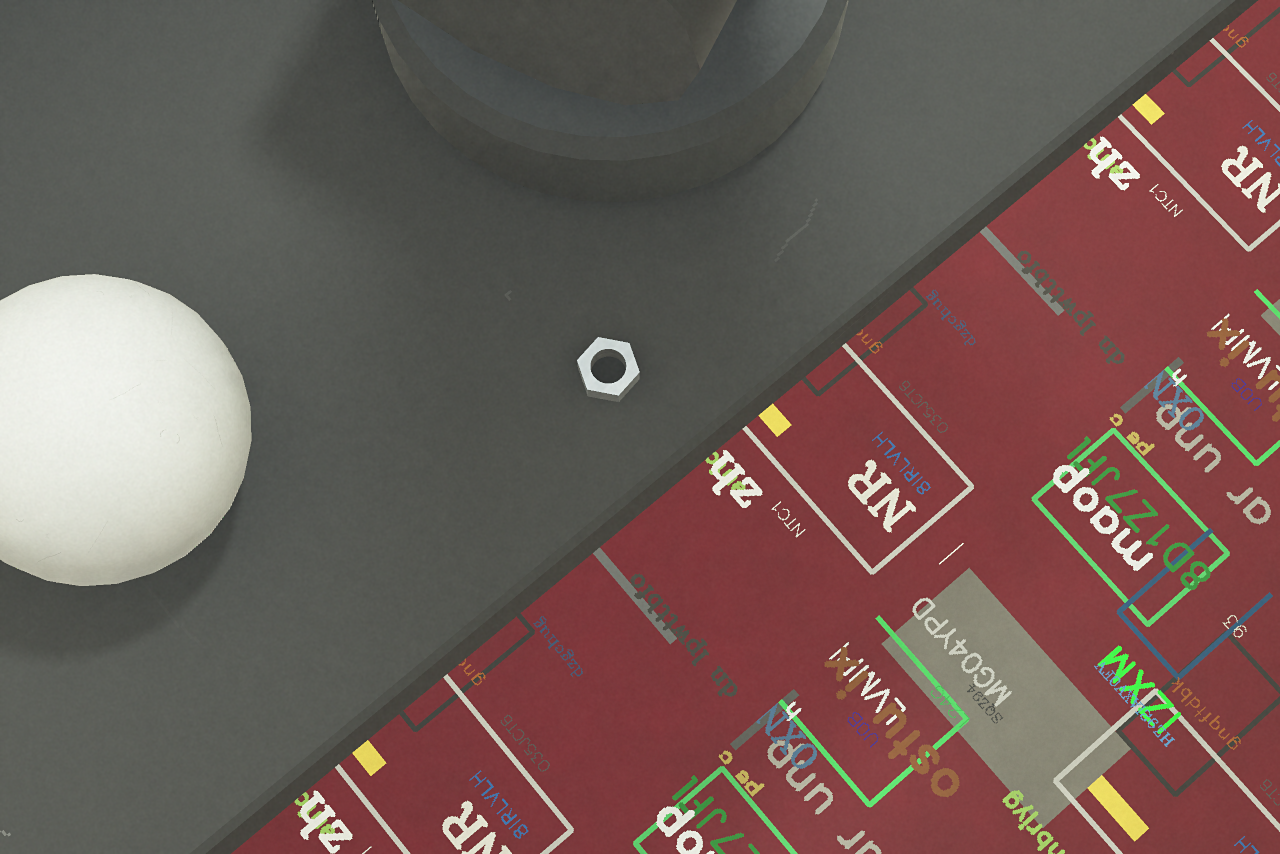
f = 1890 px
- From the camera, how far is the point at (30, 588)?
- 433 millimeters.
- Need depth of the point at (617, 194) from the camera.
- 446 millimeters.
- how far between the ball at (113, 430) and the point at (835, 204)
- 179 millimeters.
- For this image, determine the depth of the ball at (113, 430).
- 377 millimeters.
